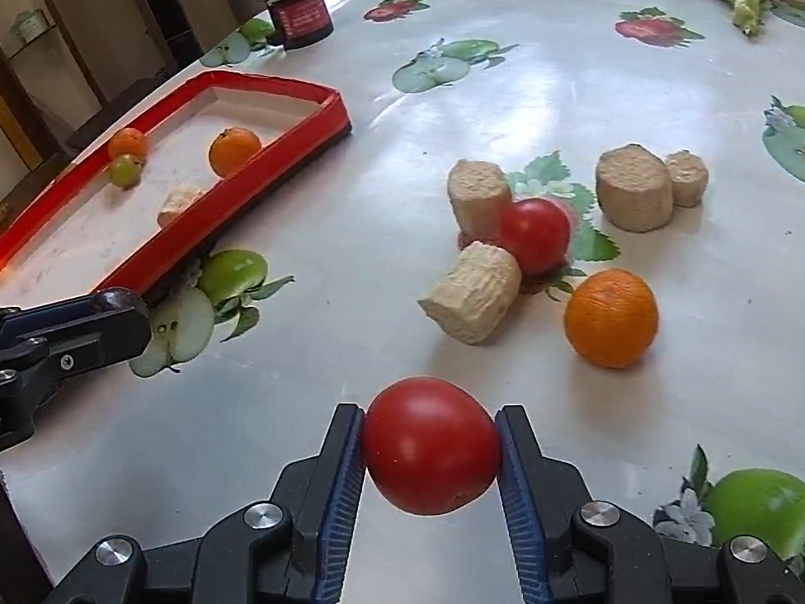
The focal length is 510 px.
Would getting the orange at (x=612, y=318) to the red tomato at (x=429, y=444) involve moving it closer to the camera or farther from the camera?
closer

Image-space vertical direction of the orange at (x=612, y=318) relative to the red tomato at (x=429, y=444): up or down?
up

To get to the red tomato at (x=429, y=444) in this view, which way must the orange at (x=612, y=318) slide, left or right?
left

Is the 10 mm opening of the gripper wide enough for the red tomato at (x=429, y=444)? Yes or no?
No

